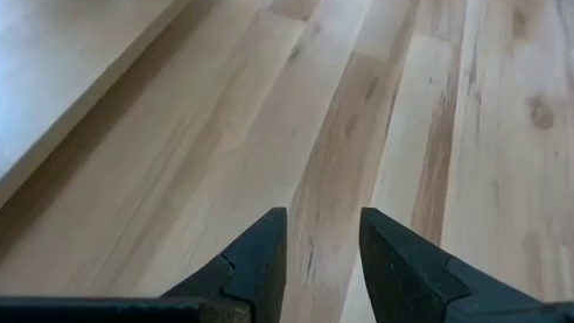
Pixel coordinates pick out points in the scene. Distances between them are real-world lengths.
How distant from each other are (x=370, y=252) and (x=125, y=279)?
0.469ft

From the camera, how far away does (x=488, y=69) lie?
307 mm

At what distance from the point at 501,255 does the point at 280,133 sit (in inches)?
5.90

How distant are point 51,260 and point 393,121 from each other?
22.0 centimetres

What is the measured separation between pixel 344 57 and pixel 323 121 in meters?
0.072

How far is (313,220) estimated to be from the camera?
215 millimetres

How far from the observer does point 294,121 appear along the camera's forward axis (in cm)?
25.7

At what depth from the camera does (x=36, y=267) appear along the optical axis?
18.7 cm

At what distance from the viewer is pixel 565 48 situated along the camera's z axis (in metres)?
0.333

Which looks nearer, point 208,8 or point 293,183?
point 293,183

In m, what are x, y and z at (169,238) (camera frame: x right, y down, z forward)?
(-0.062, 0.041, 0.202)

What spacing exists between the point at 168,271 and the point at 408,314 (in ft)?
0.483

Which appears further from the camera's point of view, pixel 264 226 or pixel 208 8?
pixel 208 8

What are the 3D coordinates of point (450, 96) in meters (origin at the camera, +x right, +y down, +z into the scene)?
(0.125, -0.050, 0.284)

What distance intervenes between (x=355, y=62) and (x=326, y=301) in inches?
7.37

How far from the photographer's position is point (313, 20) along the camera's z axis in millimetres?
325

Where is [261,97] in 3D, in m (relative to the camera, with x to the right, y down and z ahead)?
(-0.017, -0.045, 0.267)

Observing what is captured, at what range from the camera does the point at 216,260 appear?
0.072m

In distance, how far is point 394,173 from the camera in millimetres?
239

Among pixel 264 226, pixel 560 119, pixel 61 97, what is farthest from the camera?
pixel 560 119

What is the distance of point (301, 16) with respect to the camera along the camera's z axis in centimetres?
32.6

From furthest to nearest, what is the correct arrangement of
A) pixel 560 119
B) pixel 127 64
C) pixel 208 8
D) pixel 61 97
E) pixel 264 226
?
1. pixel 208 8
2. pixel 560 119
3. pixel 127 64
4. pixel 61 97
5. pixel 264 226

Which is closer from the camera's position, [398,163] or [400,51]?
[398,163]
